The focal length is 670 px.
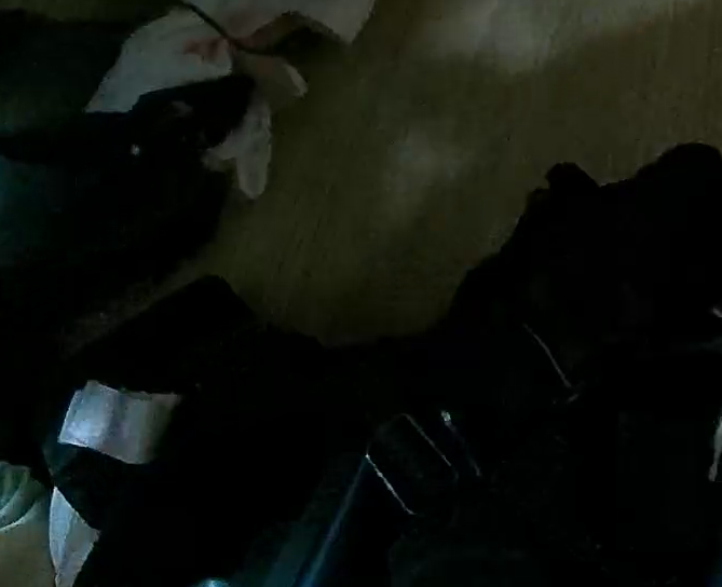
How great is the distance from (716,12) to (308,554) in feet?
0.549

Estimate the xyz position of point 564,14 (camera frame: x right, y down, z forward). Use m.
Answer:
(0.055, -0.080, 0.171)

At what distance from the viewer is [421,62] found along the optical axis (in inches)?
7.34

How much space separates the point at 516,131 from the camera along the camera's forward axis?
6.59 inches

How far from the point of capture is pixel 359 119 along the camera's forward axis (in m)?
0.189

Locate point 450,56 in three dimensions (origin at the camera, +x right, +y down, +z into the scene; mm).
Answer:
(24, -68, 183)

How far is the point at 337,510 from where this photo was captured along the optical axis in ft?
0.312

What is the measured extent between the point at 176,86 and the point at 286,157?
5.5 cm

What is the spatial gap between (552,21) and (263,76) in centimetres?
8.2

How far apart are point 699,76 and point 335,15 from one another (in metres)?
0.096

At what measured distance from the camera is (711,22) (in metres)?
0.152

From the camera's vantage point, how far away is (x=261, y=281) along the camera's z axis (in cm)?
18.6

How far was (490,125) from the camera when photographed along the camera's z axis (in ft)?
0.561

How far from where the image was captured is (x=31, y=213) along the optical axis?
0.342ft

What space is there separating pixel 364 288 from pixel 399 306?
1.1 cm

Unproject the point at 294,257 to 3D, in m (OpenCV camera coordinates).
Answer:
(-0.019, -0.010, 0.184)

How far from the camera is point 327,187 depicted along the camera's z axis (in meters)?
0.187
